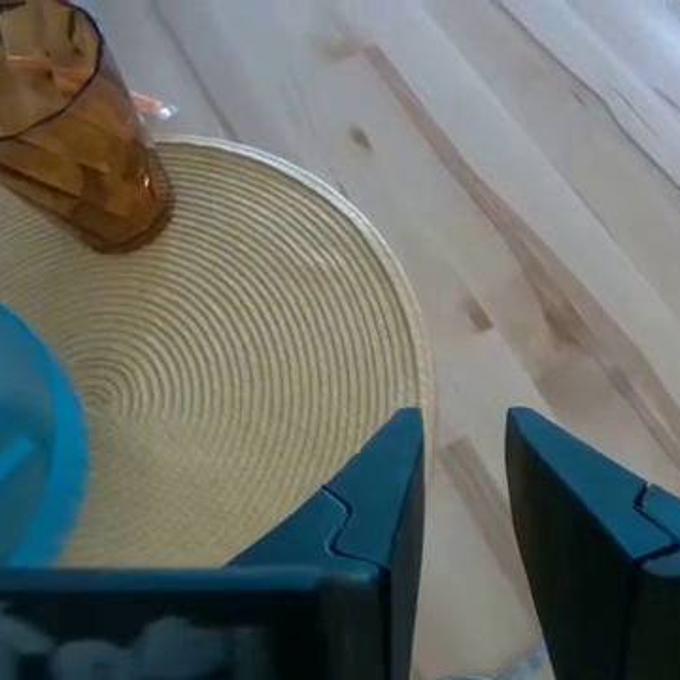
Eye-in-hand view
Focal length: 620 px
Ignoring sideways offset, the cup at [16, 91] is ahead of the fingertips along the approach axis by 226 mm.
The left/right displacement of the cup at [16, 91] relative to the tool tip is 208 mm left.
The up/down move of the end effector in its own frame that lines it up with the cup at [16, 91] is 63 mm up.
